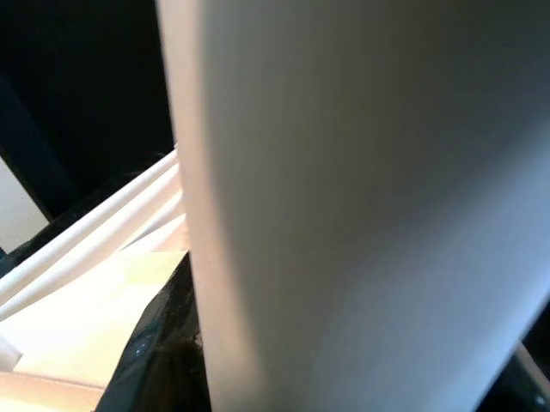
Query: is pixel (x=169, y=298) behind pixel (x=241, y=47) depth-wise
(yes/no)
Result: yes
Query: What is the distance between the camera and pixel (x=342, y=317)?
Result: The depth is 6.1 cm.
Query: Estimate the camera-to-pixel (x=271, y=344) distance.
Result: Pixel (x=271, y=344) sits about 6.3 cm away.
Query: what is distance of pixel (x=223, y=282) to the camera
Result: Roughly 6.3 cm.
